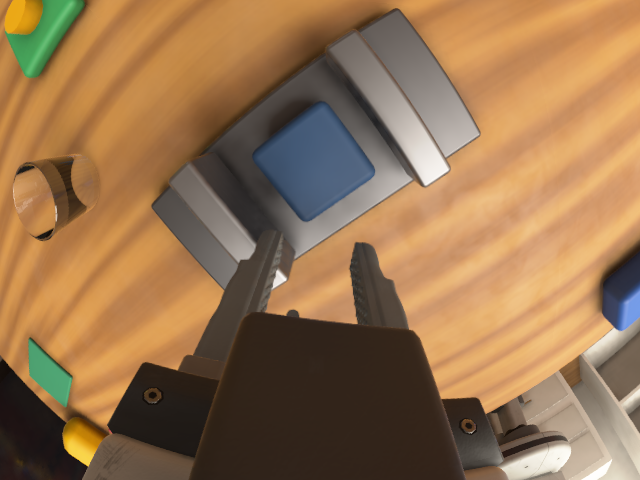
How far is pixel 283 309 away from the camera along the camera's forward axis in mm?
254

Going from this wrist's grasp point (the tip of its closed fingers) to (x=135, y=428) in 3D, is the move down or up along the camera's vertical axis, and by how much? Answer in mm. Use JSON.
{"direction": "down", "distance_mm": 30}

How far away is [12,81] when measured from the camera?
17.1 cm

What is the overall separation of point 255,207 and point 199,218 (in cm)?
4.1

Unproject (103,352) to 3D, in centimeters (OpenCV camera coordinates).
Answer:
(-27.4, 14.2, 30.0)

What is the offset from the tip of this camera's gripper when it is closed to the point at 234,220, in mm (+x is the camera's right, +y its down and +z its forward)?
(-45, -16, -7)

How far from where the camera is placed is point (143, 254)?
0.24 m

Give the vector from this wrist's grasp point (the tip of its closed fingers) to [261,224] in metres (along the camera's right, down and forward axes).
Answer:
(-0.034, -0.015, 0.017)

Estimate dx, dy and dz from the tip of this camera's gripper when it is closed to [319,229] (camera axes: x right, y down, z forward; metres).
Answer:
(0.001, -0.013, 0.036)

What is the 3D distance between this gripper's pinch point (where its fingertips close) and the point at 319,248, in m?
0.06

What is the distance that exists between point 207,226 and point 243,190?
0.04 m

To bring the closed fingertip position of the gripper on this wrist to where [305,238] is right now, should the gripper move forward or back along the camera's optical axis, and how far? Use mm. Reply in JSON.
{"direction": "forward", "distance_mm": 39}

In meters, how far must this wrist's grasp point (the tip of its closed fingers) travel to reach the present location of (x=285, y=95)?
0.10

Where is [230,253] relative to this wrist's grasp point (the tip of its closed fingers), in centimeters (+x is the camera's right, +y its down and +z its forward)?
(-5.0, 0.2, 0.1)

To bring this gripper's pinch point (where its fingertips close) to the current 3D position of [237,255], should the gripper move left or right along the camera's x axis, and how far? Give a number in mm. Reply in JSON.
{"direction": "left", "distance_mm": 45}

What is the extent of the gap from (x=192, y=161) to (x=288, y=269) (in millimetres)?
84

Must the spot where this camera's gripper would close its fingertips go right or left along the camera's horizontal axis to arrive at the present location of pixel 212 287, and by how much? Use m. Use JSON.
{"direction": "left", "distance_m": 0.090}

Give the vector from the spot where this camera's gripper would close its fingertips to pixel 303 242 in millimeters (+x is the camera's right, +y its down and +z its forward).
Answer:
(-10, -4, 40)

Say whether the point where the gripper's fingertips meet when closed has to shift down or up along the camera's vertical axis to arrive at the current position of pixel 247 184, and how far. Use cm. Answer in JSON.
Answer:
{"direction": "up", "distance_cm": 4.2}

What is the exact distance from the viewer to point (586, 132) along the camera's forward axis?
0.582 ft
